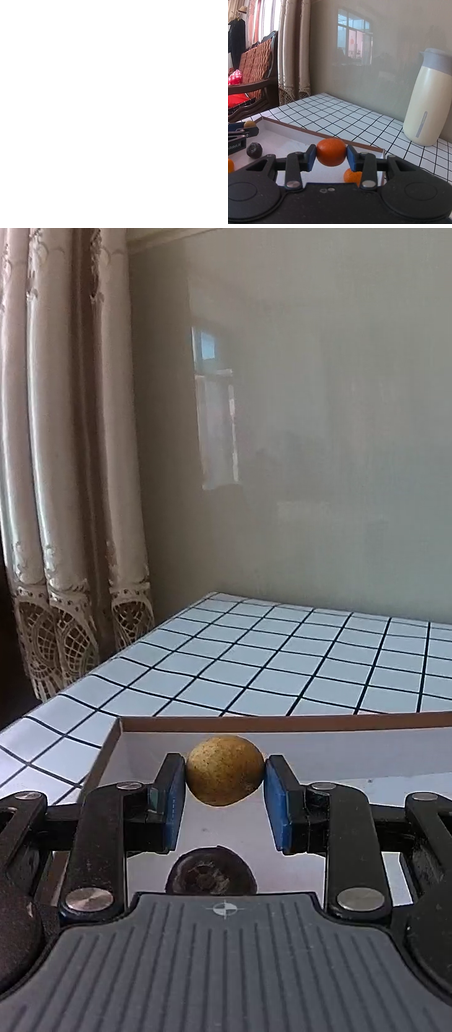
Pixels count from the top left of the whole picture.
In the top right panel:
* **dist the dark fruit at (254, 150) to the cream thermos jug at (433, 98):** 17.7 in
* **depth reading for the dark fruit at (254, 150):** 9.1 in
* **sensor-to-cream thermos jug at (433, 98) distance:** 10.5 in
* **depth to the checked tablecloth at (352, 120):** 17.0 in
